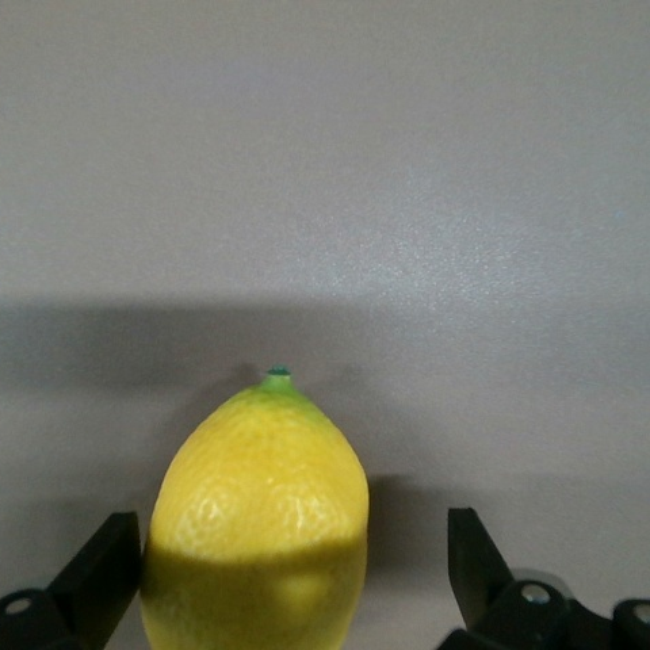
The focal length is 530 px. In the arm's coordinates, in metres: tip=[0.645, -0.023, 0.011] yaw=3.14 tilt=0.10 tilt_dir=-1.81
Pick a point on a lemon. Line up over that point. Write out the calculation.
Lemon: pixel (256, 520)
Going straight down, the gripper lands at: (295, 517)
Error right in the image ~ -0.008 m
Error up in the image ~ 0.015 m
Image right, in the arm's axes = (cos(yaw), sin(yaw)) = (cos(3.14), sin(3.14)) = (-1.000, 0.002)
Image up, in the arm's axes = (-sin(yaw), cos(yaw)) = (-0.002, -1.000)
Move = error right * image right + error up * image up = -0.008 * (-1.000, 0.002) + 0.015 * (-0.002, -1.000) = (0.008, -0.015) m
Goal = tip + move = (0.645, -0.023) + (0.008, -0.015) = (0.653, -0.038) m
Distance to move = sqrt(0.008**2 + (-0.015)**2) = 0.017 m
Already lined up (within 0.02 m)? 0.017 < 0.02, so yes
